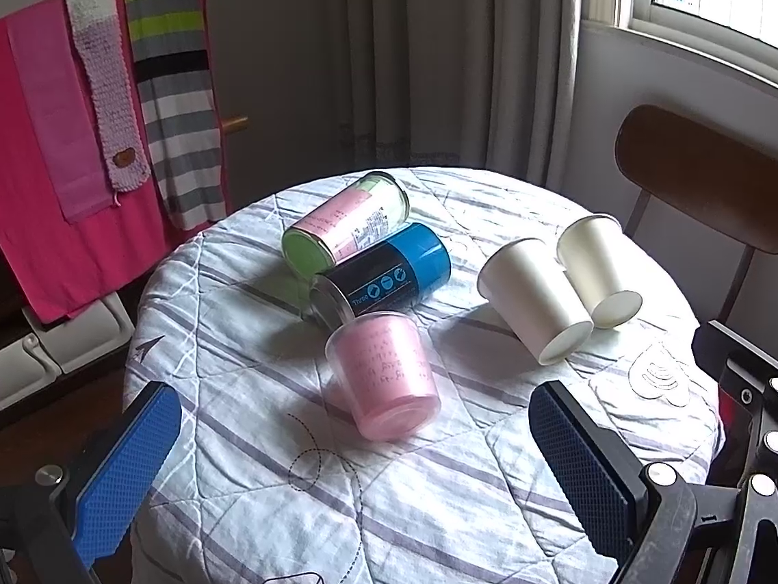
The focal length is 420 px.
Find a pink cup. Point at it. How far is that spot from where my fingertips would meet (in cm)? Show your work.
Where the fingertips would meet: pixel (351, 373), depth ≈ 13.1 cm
Pink cup: pixel (378, 361), depth ≈ 25.7 cm
Ahead = object depth - fingertip depth = 25.7 - 13.1 = 12.6 cm
Right of the fingertips ≈ 1.7 cm
Down from the fingertips ≈ 2.6 cm
Straight-line distance = √(ahead² + right² + down²) = √(12.6² + 1.7² + 2.6²) = 13.0 cm
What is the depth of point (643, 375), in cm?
27.8
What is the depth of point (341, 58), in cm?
131.3
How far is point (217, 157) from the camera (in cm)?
109.0
